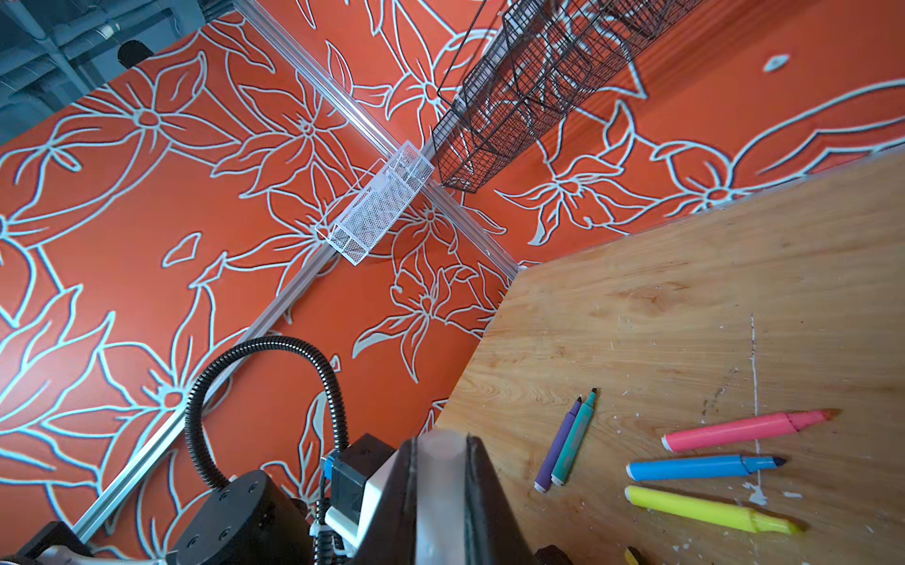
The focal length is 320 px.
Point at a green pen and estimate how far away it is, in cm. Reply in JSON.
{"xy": [570, 450], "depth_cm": 39.3}
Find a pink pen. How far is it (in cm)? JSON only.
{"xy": [777, 424], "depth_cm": 25.8}
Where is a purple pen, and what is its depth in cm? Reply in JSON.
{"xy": [542, 483], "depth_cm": 39.3}
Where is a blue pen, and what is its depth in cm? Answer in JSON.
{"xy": [721, 465], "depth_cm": 26.9}
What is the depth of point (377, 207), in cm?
65.8
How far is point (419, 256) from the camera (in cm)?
83.9
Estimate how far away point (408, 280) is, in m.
0.815
